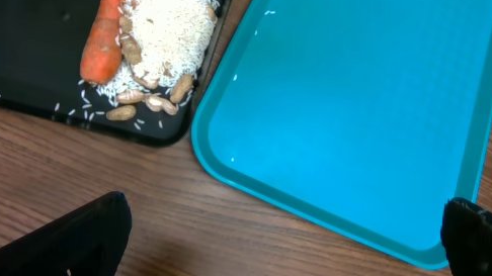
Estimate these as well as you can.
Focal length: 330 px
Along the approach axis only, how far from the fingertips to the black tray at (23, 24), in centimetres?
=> 20.1 cm
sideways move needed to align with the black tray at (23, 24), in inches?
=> 8.7 in left
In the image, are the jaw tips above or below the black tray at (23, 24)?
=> below
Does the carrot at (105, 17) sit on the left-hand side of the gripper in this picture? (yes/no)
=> yes
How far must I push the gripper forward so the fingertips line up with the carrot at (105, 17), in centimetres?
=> 20.1 cm
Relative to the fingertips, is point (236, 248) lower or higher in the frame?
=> lower
